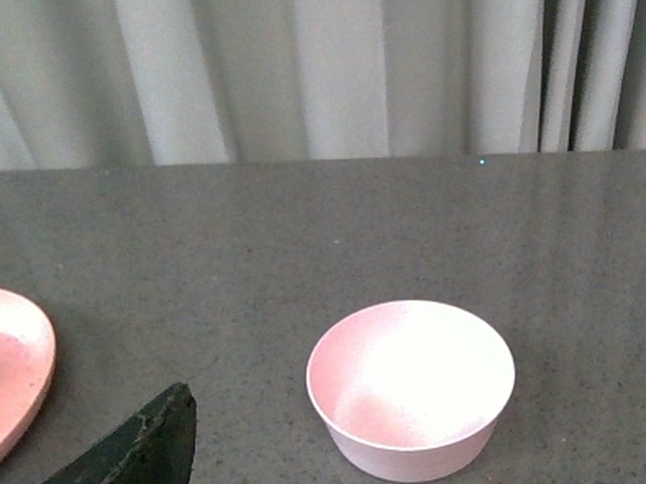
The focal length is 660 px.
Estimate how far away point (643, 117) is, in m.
0.72
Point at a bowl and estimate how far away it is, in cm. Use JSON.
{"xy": [412, 386], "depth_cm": 43.8}
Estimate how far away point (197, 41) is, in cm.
65.8
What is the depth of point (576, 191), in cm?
67.9
